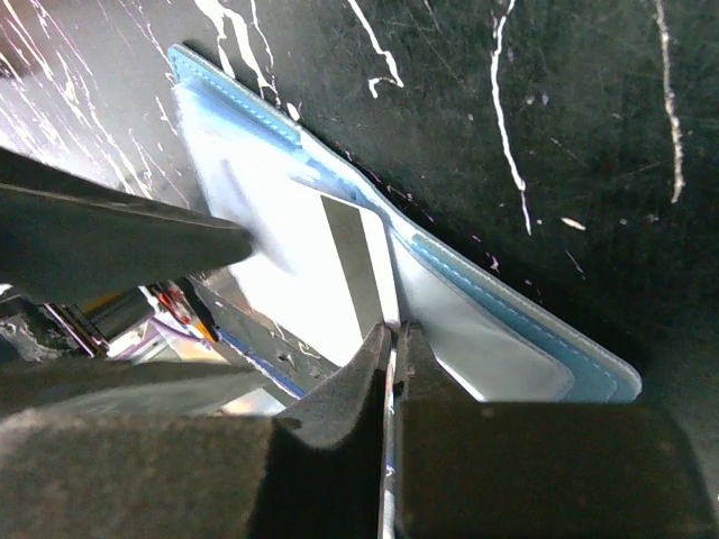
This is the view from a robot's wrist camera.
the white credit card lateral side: Left
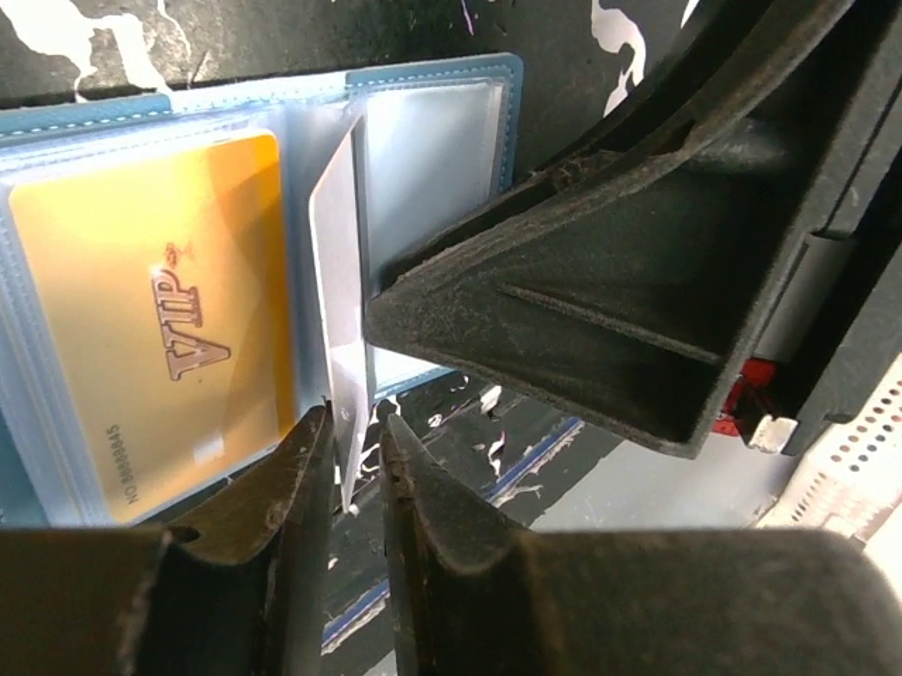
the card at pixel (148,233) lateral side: Left
